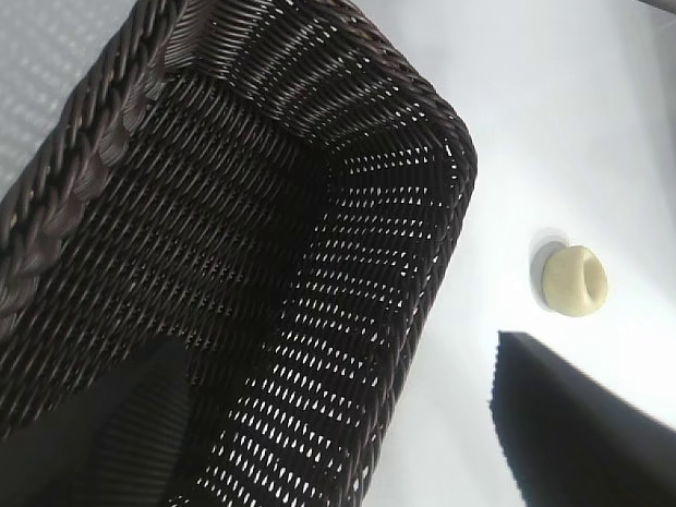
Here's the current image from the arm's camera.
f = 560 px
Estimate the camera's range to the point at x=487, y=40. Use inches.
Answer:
~17.2 in
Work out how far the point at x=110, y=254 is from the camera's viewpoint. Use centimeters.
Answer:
~27.9 cm
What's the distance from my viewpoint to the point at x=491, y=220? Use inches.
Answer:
~17.3 in
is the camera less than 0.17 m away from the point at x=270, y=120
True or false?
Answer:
False
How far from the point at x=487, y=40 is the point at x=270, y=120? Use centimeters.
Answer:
~21.0 cm
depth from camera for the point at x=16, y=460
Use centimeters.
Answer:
~7.1 cm
